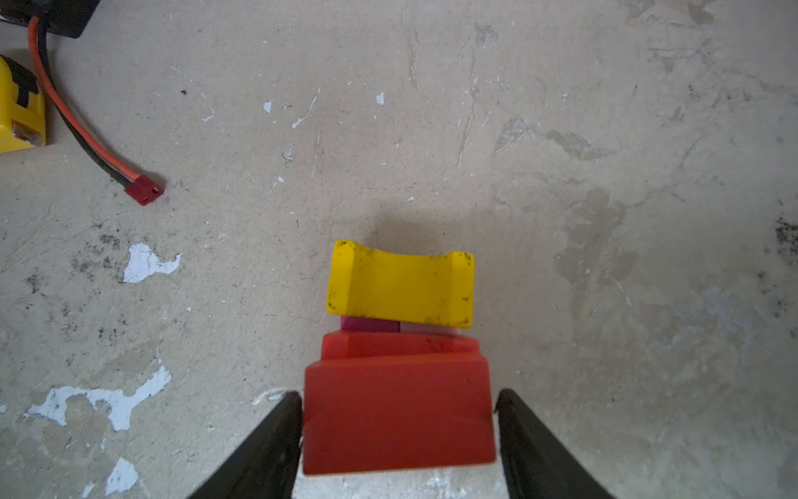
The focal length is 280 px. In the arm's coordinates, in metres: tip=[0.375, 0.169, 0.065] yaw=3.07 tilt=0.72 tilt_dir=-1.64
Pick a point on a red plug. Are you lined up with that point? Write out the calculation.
Red plug: at (142, 189)
Where the gripper would land if lowered straight down: (395, 408)
Gap right in the image ≈ -0.141 m
Gap up in the image ≈ 0.095 m
Image right, in the arm's axes = (cos(yaw), sin(yaw)) = (cos(3.07), sin(3.07)) = (-0.997, 0.072)
Image up, in the arm's axes = (-sin(yaw), cos(yaw)) = (-0.072, -0.997)
Move = gap right × image right + gap up × image up = -0.141 × (-0.997, 0.072) + 0.095 × (-0.072, -0.997) = (0.134, -0.105) m
New position = tip + move = (0.375, 0.169) + (0.134, -0.105) = (0.509, 0.064) m
Length of the move = √(0.134² + (-0.105)²) = 0.170 m
Lined up (within 0.02 m)? 0.170 ≥ 0.02, so no
